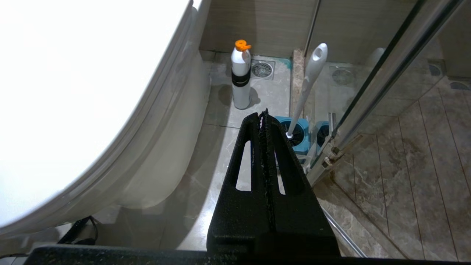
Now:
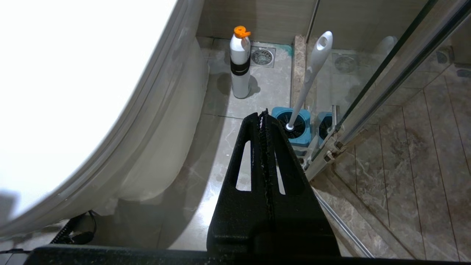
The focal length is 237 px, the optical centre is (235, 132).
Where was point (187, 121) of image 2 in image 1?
[189, 130]
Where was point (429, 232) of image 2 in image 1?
[429, 240]
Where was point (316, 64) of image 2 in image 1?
[312, 74]
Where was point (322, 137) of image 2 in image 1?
[320, 145]
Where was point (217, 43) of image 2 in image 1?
[218, 57]
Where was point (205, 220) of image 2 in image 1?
[205, 228]
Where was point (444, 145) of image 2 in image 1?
[440, 155]
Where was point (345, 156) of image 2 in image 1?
[344, 165]
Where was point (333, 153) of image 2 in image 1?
[331, 159]
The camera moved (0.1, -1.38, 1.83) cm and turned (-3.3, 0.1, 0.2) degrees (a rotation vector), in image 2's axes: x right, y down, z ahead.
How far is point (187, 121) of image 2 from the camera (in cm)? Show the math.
Match in image 1: (189, 130)
Lens distortion: small
Corrected for the turn = (189, 130) rotated by (3.3, -0.1, -0.2) degrees = (188, 116)
Shift in y = 116 - 121 = -5 px, too small to triangulate
Estimated depth ~ 71.9 cm
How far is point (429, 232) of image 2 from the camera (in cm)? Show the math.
Match in image 1: (429, 240)
Lens distortion: too large to triangulate
Estimated depth ~ 60.5 cm
